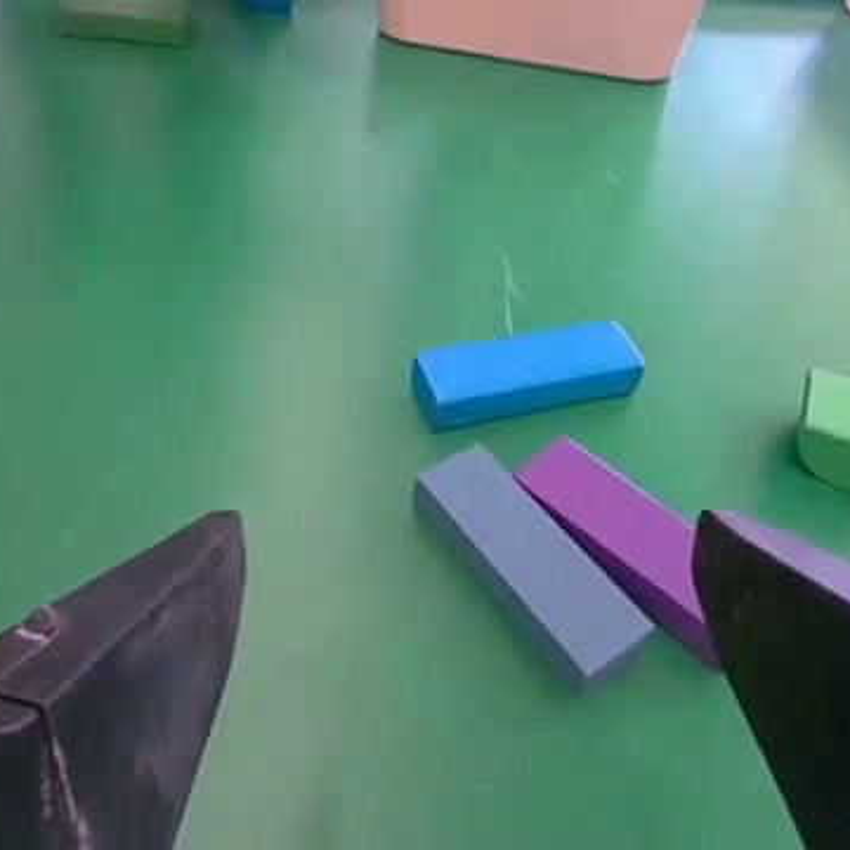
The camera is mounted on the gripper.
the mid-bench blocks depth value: 21.6 centimetres.
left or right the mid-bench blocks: Right.
